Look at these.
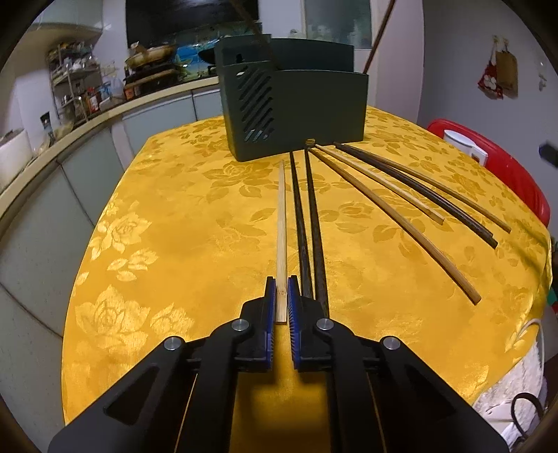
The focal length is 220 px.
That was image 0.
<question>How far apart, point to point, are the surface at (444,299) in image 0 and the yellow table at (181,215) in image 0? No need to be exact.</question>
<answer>23 cm</answer>
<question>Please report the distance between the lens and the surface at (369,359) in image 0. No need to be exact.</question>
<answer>6 cm</answer>
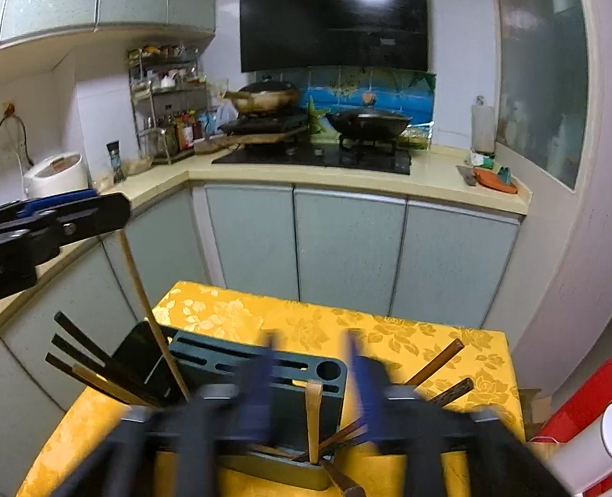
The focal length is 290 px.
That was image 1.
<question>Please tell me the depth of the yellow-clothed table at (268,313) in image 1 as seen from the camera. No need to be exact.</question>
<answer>49 cm</answer>
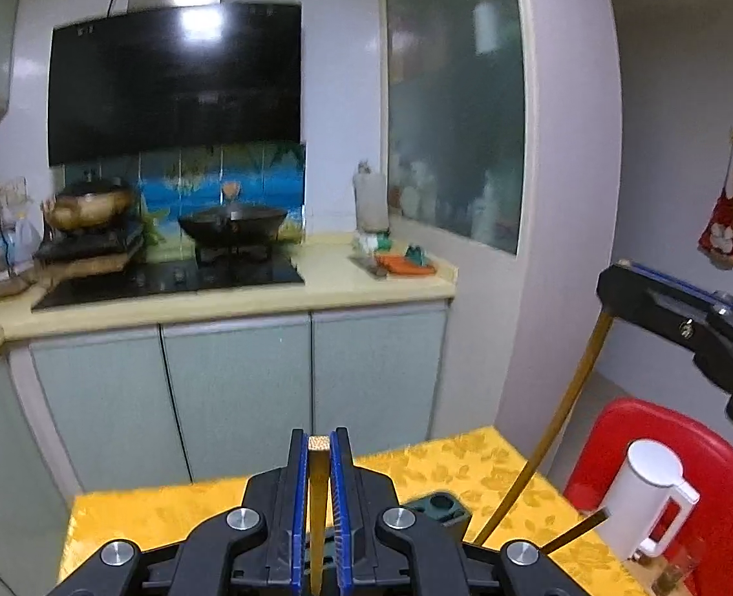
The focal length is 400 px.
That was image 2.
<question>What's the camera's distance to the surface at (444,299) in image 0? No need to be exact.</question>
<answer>11 cm</answer>
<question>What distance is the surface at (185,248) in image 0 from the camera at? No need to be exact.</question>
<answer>16 cm</answer>
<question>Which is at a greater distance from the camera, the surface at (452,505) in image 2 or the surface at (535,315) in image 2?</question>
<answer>the surface at (535,315) in image 2</answer>
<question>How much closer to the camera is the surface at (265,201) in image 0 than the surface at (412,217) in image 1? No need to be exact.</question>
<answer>64 cm</answer>
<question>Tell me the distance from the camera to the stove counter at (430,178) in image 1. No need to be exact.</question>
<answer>82 cm</answer>
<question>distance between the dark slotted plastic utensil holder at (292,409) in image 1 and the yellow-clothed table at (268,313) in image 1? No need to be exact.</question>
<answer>29 cm</answer>
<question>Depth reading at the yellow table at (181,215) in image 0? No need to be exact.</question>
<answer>19 cm</answer>
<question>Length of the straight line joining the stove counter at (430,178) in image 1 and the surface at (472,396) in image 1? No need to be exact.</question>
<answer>68 cm</answer>
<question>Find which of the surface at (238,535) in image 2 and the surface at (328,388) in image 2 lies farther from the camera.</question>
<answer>the surface at (328,388) in image 2</answer>
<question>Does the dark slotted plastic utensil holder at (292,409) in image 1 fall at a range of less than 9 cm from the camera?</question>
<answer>no</answer>
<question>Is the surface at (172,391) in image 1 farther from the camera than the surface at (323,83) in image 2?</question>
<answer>no</answer>
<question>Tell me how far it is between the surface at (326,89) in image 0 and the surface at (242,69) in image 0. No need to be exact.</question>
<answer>11 cm</answer>
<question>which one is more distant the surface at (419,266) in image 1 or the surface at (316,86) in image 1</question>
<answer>the surface at (316,86) in image 1</answer>
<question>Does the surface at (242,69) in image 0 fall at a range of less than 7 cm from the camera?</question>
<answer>no</answer>
